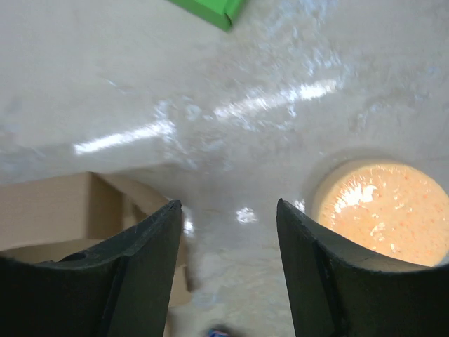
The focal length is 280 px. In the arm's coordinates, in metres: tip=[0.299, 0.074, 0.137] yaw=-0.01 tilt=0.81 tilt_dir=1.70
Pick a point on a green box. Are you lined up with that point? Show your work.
Green box: pixel (220, 13)
Where the gripper would land if it went straight down: (247, 180)
Offset right in the picture: about -0.020 m
Offset up in the picture: about 0.145 m
Picture right, in the arm's axes = (cos(yaw), sin(yaw)) = (cos(-0.01), sin(-0.01)) = (1.000, -0.010)
Picture up, in the arm's axes = (-sin(yaw), cos(yaw)) = (0.010, 1.000)
Move = offset right * picture right + offset up * picture up = -0.020 * (1.000, -0.010) + 0.145 * (0.010, 1.000) = (-0.019, 0.145) m
Target = tip + move = (0.299, 0.074) + (-0.019, 0.145) = (0.280, 0.219) m
Distance to move = sqrt((-0.019)^2 + 0.145^2) = 0.146 m
Lined up (within 0.02 m)? 0.146 >= 0.02, so no
